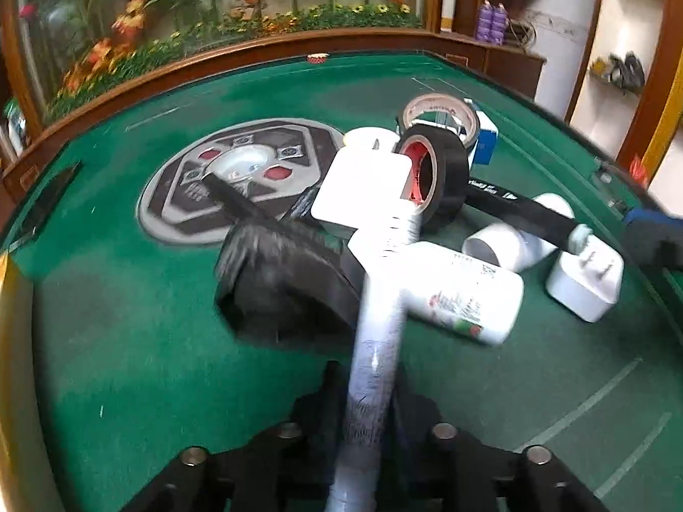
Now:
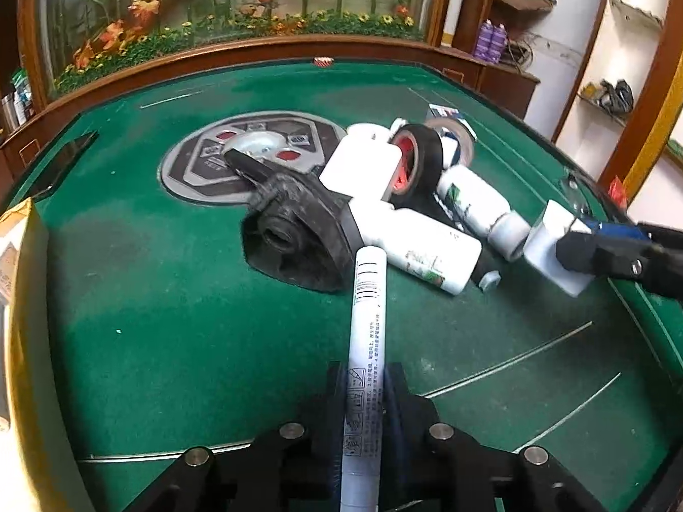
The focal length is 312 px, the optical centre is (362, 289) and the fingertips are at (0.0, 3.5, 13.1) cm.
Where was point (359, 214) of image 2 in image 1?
[367, 255]
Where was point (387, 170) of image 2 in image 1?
[397, 189]
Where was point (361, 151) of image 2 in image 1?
[361, 165]
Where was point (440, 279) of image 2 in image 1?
[476, 328]
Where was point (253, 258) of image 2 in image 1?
[235, 332]
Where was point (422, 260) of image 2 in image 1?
[451, 306]
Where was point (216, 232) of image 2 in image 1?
[198, 281]
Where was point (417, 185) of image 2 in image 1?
[438, 205]
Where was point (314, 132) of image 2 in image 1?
[308, 141]
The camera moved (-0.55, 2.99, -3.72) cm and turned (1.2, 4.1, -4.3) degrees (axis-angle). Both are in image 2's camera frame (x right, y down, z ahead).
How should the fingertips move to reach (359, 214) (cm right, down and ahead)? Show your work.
In image 1: (367, 255)
Lens distortion: small
Corrected for the turn = (367, 255) rotated by (-1.2, -4.1, 4.3) degrees = (347, 261)
Disparity in y = 261 - 214 = 47 px
Pixels from centre = 261 - 289 = -28 px
Depth = (focal length · move down - pixels from centre · move ahead) / disparity = (312 · 2.99 - (-28) · (-3.72)) / 47 = (932.88 - 104.16) / 47 = 828.72 / 47 = 17.6 cm
Right of the camera = (x - centre x) · depth / focal length = (359 - 362) · 17.6 / 312 = -0.2 cm
Down from the camera = (y - centre y) · depth / focal length = (214 - 289) · 17.6 / 312 = -4.2 cm
From the fingertips = (right, down, depth) - fingertips = (-0.2, -4.2, 17.6) - (0.0, 3.5, 13.1) = (-0.2, -7.7, 4.5) cm
Between the fingers? no
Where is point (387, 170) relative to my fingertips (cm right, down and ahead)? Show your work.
In image 1: (397, 189)
Lens distortion: too large to triangulate
Depth by eye ≈ 19.5 cm
Right of the camera ≈ 1.7 cm
Down from the camera ≈ -7.9 cm
From the fingertips = (right, down, depth) - fingertips = (1.7, -7.9, 19.5) - (0.0, 3.5, 13.1) = (1.7, -11.4, 6.4) cm
Between the fingers? no
